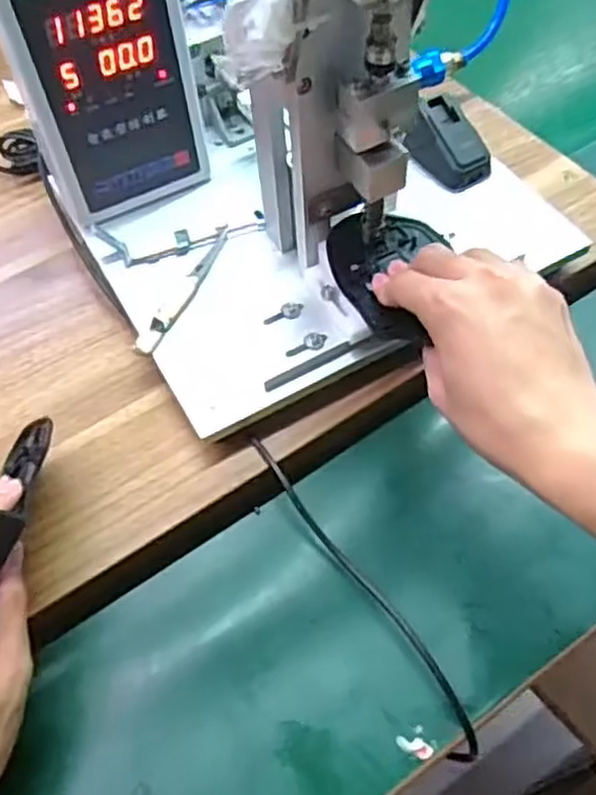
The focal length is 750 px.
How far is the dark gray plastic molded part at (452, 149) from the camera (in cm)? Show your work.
Edge pixels: (420, 102), (480, 182)
Actual span ~ 7.4 cm
Span in pixels = sqrt((480 - 420)**2 + (182 - 102)**2) = 100 px
Depth = focal length * actual span / span in pixels = 750 * 7.4 / 100 = 55.5 cm
